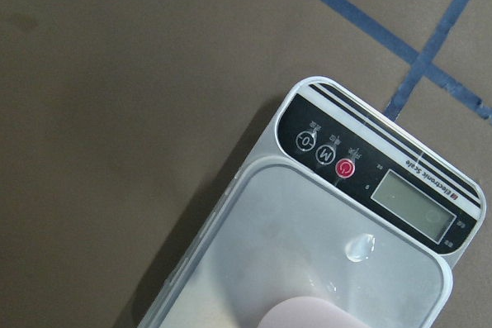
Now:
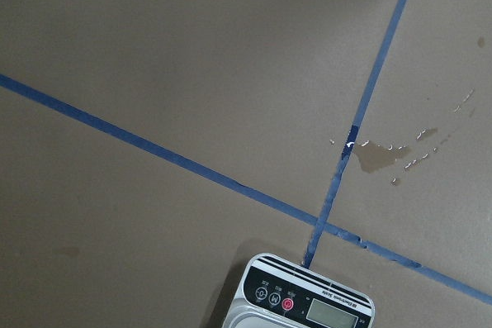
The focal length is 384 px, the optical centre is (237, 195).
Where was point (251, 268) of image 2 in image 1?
[296, 96]
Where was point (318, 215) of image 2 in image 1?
[420, 48]
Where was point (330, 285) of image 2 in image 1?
[421, 154]
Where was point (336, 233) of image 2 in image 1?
[443, 84]
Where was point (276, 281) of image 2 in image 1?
[334, 127]
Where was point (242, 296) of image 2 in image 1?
[273, 137]
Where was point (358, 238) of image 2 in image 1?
[478, 100]
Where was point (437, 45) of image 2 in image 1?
out of view
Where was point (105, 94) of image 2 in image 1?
out of view
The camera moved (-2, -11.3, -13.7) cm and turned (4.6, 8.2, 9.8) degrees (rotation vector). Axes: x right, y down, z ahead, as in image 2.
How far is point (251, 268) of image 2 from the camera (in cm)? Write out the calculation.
Same point in image 1: (296, 96)
Lens distortion: small
With the camera's turn undone = (296, 96) rotated by (-4.6, -8.2, -9.8) degrees = (226, 125)
Parallax in y = 125 - 268 = -143 px
Pixels from centre = 125 - 195 = -70 px
Depth = (focal length * move down - pixels from centre * move ahead) / parallax = (384 * (-11.3) - (-70) * (-13.7)) / (-143) = (-4339.2 - 959) / (-143) = -5298.2 / (-143) = 37.1 cm
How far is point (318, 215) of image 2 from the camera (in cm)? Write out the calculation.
Same point in image 1: (420, 48)
Lens distortion: small
With the camera's turn undone = (420, 48) rotated by (-4.6, -8.2, -9.8) degrees = (330, 67)
Parallax in y = 67 - 215 = -148 px
Pixels from centre = 67 - 195 = -128 px
Depth = (focal length * move down - pixels from centre * move ahead) / parallax = (384 * (-11.3) - (-128) * (-13.7)) / (-148) = (-4339.2 - 1753.6) / (-148) = -6092.8 / (-148) = 41.2 cm
